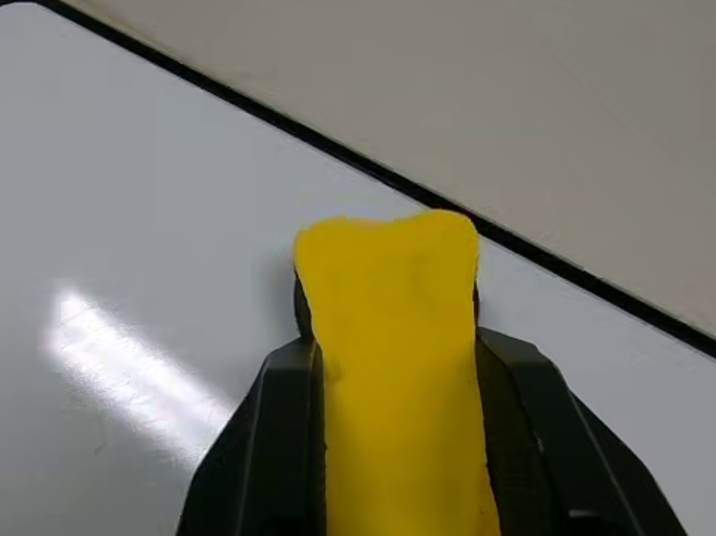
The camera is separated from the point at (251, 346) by 11.7 centimetres.
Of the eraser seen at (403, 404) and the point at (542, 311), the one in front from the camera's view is the eraser seen at (403, 404).
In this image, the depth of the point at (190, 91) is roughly 14.5 centimetres.
